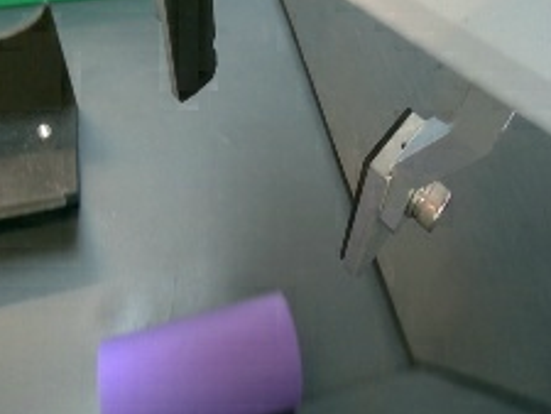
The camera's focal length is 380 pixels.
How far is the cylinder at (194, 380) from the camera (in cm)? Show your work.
True size ≈ 9.8 cm
Edge pixels: (101, 406), (297, 352)
Size in the image = sqrt((297 - 101)^2 + (406 - 352)^2) = 203 px
Distance from the camera = focal length * true size / size in the image = 380 * 9.8 / 203 = 18.3 cm
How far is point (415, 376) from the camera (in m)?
0.23
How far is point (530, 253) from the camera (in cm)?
20.9
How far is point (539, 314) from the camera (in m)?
0.20
